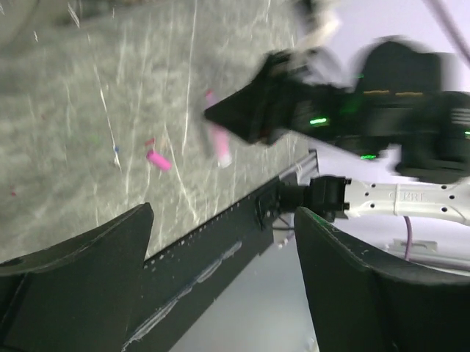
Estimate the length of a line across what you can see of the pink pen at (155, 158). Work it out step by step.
Physical size ~ 3.3 cm
Edge pixels: (147, 153), (169, 168)
Size in the image = sqrt((169 - 147)**2 + (168 - 153)**2) = 27 px
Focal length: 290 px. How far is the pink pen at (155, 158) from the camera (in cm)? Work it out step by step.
Depth = focal length * physical size / size in the image = 290 * 3.3 / 27 = 35.4 cm
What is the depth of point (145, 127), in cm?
32.8
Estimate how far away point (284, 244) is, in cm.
64.6
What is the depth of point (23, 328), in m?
0.06
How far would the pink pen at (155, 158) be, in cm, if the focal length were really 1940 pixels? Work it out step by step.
Depth = focal length * physical size / size in the image = 1940 * 3.3 / 27 = 237.1 cm
